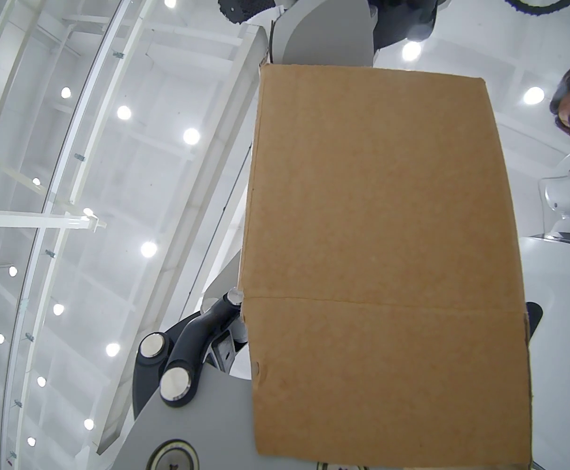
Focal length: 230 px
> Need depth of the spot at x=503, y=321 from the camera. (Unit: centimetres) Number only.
6.2
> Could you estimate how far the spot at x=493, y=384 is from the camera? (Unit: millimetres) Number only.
57
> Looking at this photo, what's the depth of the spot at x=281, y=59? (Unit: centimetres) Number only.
10.1
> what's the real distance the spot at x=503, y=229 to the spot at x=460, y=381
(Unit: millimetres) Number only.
48
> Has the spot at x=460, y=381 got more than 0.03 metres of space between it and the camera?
Yes
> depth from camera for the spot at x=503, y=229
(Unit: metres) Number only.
0.070
